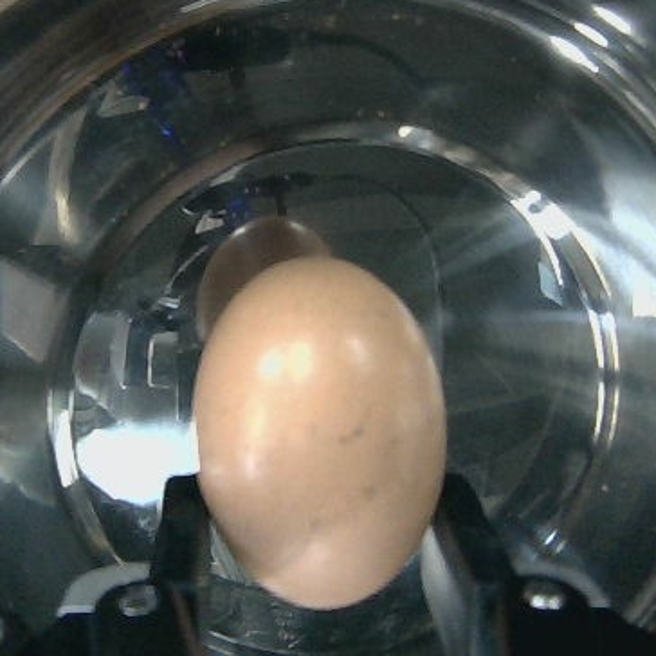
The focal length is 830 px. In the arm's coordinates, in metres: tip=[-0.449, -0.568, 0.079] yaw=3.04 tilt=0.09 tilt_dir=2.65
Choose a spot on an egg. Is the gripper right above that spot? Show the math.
Egg: pixel (319, 402)
Where the gripper would land: (314, 525)
Offset right in the image ≈ -0.002 m
Offset up in the image ≈ 0.034 m
Image right, in the arm's axes = (cos(yaw), sin(yaw)) = (cos(3.04), sin(3.04)) = (-0.995, 0.101)
Image up, in the arm's axes = (-sin(yaw), cos(yaw)) = (-0.101, -0.995)
Move = offset right * image right + offset up * image up = -0.002 * (-0.995, 0.101) + 0.034 * (-0.101, -0.995) = (-0.001, -0.034) m
New position = tip + move = (-0.449, -0.568) + (-0.001, -0.034) = (-0.450, -0.602) m
Length of the move = sqrt((-0.001)^2 + (-0.034)^2) = 0.034 m
Lined up (within 0.02 m)? 0.034 >= 0.02, so no
